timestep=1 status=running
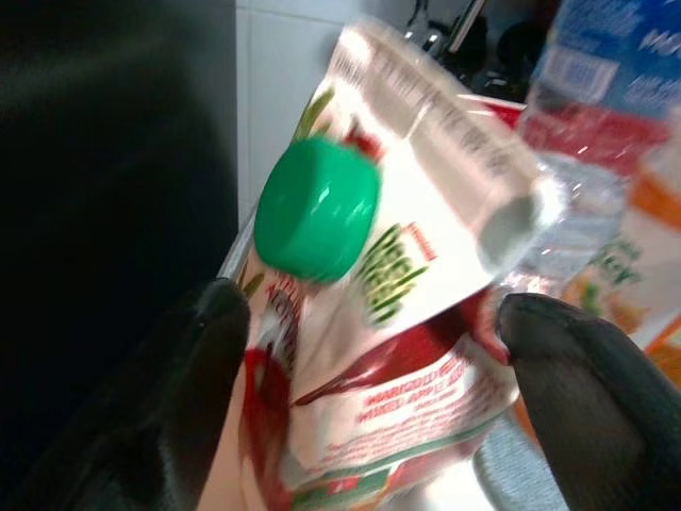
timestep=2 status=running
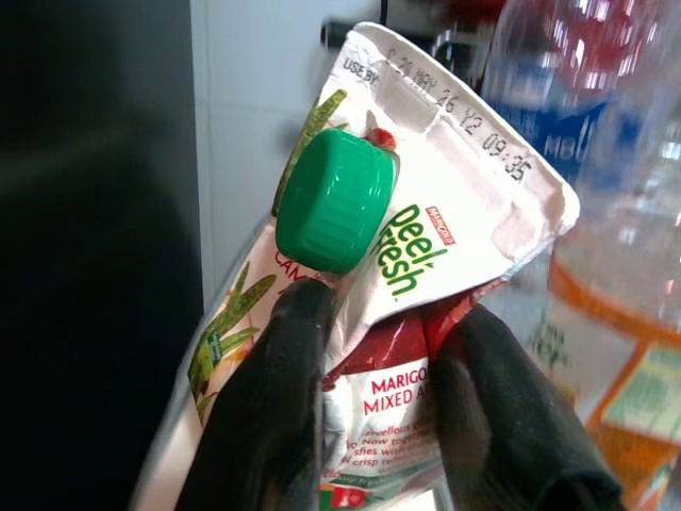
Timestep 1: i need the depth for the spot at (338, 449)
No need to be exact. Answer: 10cm
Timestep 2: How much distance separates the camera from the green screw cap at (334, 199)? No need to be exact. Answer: 9cm
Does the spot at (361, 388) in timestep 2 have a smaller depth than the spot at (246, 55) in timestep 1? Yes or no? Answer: Yes
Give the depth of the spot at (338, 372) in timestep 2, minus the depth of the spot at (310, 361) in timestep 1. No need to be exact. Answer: -2cm
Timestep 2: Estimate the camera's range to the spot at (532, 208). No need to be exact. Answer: 8cm
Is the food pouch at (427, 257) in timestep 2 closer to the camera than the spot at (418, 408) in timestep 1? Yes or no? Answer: Yes
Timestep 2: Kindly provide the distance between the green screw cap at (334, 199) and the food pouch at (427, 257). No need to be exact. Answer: 2cm
